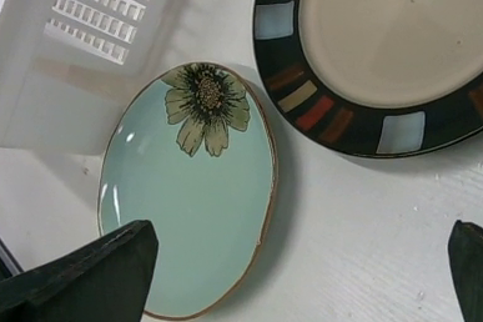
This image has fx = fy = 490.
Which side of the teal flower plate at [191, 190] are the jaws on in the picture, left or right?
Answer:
right
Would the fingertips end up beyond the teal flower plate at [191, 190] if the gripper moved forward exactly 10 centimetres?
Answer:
Nope.
